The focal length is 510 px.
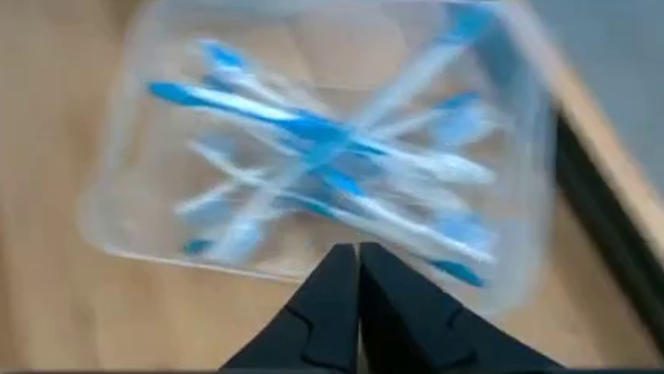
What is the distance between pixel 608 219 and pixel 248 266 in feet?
0.63

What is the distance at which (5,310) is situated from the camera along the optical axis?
0.997 feet

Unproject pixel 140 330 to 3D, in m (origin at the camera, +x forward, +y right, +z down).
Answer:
(0.291, -0.111, 0.083)

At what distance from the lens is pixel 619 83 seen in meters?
1.17

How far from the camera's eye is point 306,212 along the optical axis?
299mm

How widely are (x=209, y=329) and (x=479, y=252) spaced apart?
0.15 m

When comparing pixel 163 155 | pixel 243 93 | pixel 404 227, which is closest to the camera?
pixel 404 227

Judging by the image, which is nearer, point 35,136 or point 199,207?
point 199,207

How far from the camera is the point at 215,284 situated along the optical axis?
294mm

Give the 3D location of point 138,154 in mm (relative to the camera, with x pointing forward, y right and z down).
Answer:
(323, -125, -21)

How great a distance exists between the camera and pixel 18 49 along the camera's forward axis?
35.8 centimetres

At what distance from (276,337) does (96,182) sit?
294mm

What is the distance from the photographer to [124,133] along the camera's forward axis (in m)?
0.33

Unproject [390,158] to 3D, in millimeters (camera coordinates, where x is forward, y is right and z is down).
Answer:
(256, 29, -14)

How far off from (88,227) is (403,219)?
0.20 meters

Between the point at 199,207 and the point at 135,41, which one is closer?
the point at 199,207

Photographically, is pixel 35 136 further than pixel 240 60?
Yes

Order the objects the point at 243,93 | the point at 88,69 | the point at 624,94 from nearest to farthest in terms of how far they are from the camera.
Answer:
the point at 243,93 < the point at 88,69 < the point at 624,94

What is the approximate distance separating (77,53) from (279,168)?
0.623 feet

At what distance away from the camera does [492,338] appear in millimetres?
66

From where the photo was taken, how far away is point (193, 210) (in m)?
0.29

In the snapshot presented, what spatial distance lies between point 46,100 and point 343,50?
0.21 metres

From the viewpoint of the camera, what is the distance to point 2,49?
14.16 inches
